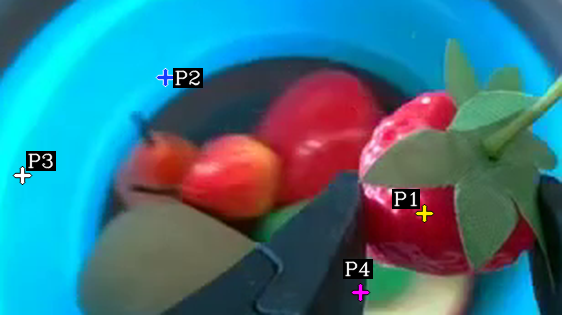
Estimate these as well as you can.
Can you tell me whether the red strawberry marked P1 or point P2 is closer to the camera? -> the red strawberry marked P1
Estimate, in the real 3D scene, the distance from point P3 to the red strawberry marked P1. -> 13.7 centimeters
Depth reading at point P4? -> 9.3 centimeters
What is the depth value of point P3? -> 19.0 centimeters
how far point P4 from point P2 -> 15.4 centimeters
